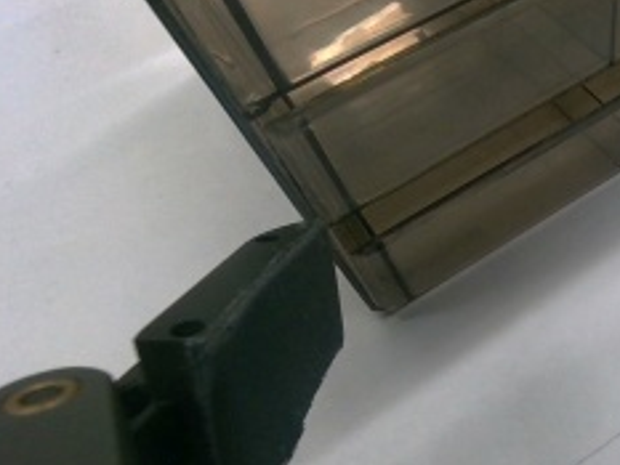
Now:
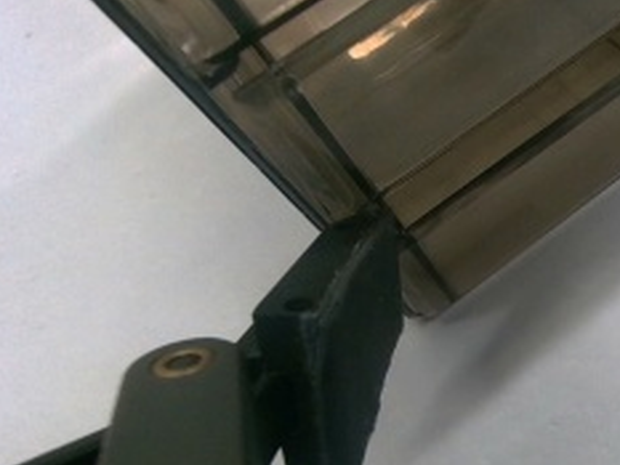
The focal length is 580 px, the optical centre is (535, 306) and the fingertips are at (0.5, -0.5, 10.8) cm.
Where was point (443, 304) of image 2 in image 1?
[402, 301]
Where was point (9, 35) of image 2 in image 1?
[39, 50]
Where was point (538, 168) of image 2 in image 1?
[486, 200]
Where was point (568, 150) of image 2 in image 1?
[510, 188]
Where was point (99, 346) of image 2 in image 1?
[104, 319]
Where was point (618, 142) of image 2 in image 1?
[552, 185]
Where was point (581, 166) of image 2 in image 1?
[521, 201]
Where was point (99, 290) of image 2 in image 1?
[106, 273]
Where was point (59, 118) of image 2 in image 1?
[80, 124]
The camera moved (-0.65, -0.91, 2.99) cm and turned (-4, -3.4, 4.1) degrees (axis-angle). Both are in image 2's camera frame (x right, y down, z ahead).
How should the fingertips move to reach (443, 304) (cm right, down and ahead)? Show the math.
Same point in image 1: (402, 301)
Lens distortion: small
Corrected for the turn = (402, 301) rotated by (4, 3.4, -4.1) degrees = (436, 269)
Disparity in y = 269 - 304 = -35 px
Pixels from centre = 269 - 306 = -37 px
Depth = (focal length * move down - pixels from centre * move ahead) / disparity = (580 * (-0.91) - (-37) * 2.99) / (-35) = (-527.8 - (-110.63)) / (-35) = -417.17 / (-35) = 11.9 cm
Right of the camera = (x - centre x) * depth / focal length = (443 - 535) * 11.9 / 580 = -1.9 cm
Down from the camera = (y - centre y) * depth / focal length = (304 - 306) * 11.9 / 580 = 0.0 cm
Offset = (right, down, depth) - fingertips = (-1.9, 0.0, 11.9) - (0.5, -0.5, 10.8) = (-2.4, 0.5, 1.1) cm
Would closing now pinch that exact spot? maybe
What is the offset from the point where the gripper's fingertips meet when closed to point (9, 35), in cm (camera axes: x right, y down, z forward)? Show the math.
Same point in image 1: (39, 50)
Lens distortion: small
Corrected for the turn = (39, 50) rotated by (4, 3.4, -4.1) degrees = (64, 49)
Disparity in x = 64 - 9 = 55 px
Pixels from centre = 64 - 535 = -471 px
Depth = (focal length * move right - pixels from centre * move ahead) / disparity = (580 * (-0.65) - (-471) * 2.99) / 55 = (-377 - (-1408.29)) / 55 = 1031.29 / 55 = 18.8 cm
Right of the camera ~ -17.2 cm
Down from the camera ~ -8.8 cm
Offset = (right, down, depth) - fingertips = (-17.2, -8.8, 18.8) - (0.5, -0.5, 10.8) = (-17.7, -8.3, 8.0) cm
Would closing now pinch that exact spot? no
